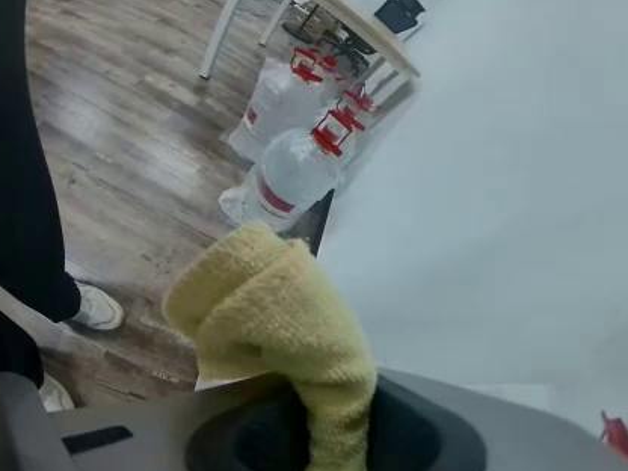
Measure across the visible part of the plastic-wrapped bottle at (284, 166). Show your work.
Actual size ~ 23.7 cm
Edge pixels: (267, 148), (316, 200)
Size in the image = sqrt((316 - 267)**2 + (200 - 148)**2) = 71 px
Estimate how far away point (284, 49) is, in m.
1.676
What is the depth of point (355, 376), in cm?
7.8
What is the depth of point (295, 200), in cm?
77.8
